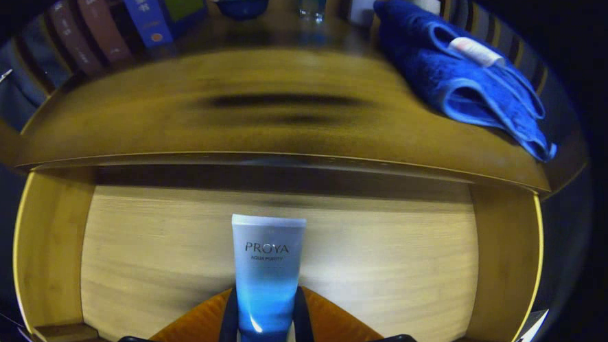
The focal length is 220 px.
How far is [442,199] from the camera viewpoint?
23.1 cm

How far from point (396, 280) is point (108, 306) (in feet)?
1.016

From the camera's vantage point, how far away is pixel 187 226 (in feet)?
0.612

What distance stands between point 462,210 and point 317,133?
8.97 inches

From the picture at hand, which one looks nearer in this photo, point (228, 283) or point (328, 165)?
point (328, 165)

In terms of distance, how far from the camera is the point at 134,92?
0.150 meters

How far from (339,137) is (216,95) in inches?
3.66

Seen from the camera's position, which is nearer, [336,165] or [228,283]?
[336,165]

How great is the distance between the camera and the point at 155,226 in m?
0.182

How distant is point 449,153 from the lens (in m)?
0.137

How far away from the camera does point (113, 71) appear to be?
6.82 inches

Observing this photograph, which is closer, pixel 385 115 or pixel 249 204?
pixel 385 115

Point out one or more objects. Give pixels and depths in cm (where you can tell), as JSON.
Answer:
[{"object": "blue towel", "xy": [462, 80]}, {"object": "blue tube", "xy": [266, 285], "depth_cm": 10.3}, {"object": "open wooden drawer", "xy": [51, 251]}, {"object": "small lidded bowl", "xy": [241, 3]}, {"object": "worktop", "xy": [236, 113], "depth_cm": 13.8}]

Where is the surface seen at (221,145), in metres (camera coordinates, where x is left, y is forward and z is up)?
(0.047, 0.124, 0.018)

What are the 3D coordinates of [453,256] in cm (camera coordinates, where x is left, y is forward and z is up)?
(-18.1, 20.0, -10.1)

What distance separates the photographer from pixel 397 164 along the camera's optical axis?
0.418ft

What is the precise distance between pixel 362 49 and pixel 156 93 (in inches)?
8.16

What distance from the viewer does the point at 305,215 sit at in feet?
0.664
